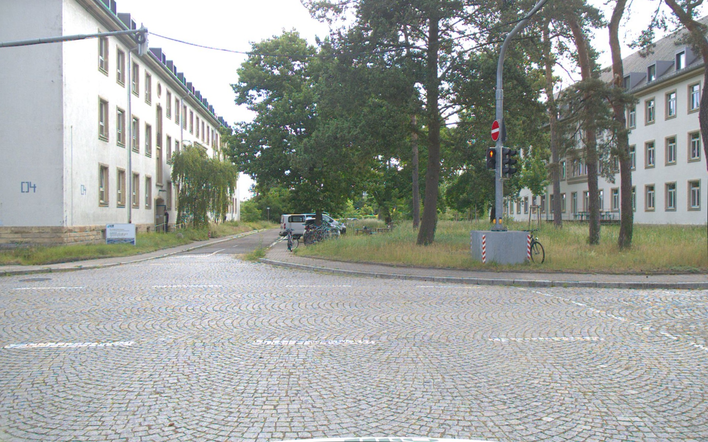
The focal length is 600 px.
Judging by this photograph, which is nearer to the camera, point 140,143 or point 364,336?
point 364,336

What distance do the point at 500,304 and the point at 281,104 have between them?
2637cm

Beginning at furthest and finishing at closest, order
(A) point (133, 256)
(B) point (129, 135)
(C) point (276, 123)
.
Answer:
(B) point (129, 135), (C) point (276, 123), (A) point (133, 256)

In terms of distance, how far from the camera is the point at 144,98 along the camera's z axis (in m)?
40.6

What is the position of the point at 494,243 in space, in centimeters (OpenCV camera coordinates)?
(391, 73, 1729)

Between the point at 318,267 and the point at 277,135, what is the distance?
1735 centimetres

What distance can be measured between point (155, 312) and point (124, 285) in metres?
4.35

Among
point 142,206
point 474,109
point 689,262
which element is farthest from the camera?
point 142,206

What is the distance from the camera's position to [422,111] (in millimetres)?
20943

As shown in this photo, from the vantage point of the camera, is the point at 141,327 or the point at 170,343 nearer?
the point at 170,343

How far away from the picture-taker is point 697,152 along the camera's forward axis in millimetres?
44692

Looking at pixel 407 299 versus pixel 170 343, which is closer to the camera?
pixel 170 343

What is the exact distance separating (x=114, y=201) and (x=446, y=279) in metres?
25.1

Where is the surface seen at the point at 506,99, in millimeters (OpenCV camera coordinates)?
(4997, -3823, 20225)

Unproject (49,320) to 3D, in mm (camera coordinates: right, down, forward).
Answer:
(-4659, 1476, 8952)

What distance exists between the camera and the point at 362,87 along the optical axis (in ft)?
77.5

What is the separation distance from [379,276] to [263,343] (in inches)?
376

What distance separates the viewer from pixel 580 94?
776 inches

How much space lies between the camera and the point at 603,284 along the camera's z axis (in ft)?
47.5

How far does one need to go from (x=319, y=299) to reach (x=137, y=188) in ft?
104

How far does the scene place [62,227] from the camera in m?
27.5

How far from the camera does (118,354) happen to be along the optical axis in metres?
6.79

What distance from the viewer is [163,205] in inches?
1797
